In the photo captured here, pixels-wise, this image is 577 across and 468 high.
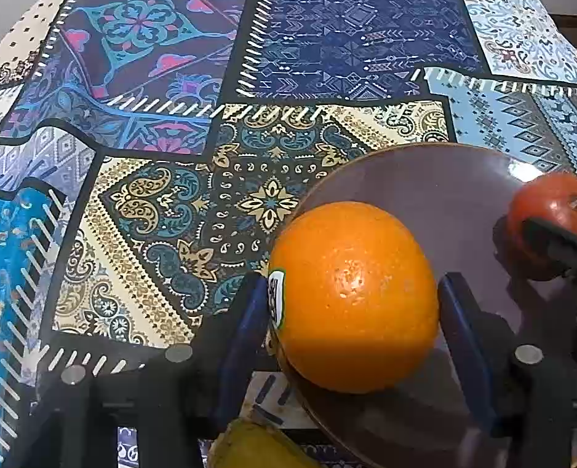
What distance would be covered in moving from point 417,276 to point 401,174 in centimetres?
11.0

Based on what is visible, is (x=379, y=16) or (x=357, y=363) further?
(x=379, y=16)

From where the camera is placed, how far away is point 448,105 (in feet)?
0.788

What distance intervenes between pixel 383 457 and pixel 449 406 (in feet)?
0.124

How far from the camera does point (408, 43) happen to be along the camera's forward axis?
0.878 feet

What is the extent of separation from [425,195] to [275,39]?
19.1 centimetres

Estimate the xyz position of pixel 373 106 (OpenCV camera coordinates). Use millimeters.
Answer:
(58, -89, 249)

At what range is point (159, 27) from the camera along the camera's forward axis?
0.922ft

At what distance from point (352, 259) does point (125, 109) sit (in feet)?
0.715

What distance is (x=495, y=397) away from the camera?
6.2 cm

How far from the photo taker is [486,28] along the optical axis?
0.918ft

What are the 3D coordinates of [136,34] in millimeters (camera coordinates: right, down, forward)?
(-138, -162, 273)

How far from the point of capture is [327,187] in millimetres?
197

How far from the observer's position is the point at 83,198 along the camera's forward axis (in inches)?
8.20

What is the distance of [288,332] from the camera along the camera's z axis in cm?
10.5

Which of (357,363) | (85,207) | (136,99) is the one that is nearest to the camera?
(357,363)

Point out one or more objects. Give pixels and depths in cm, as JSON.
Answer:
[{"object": "dark purple-brown plate", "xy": [454, 194], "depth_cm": 19.3}, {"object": "large orange", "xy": [355, 298], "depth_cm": 9.7}, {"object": "patchwork tablecloth", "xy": [171, 96], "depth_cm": 25.5}]

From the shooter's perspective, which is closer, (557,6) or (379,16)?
(379,16)
